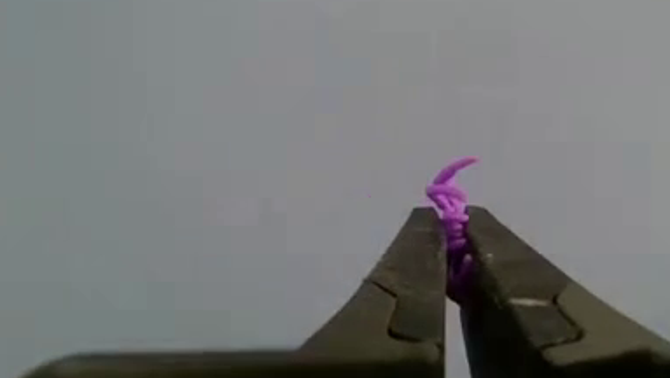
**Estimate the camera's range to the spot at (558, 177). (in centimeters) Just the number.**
24.4

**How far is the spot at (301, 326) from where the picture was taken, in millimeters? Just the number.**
207

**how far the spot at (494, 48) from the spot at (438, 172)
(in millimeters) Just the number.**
69

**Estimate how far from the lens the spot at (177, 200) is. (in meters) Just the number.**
0.208

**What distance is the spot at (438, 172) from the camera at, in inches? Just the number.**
9.1

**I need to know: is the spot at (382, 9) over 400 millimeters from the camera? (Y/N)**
N

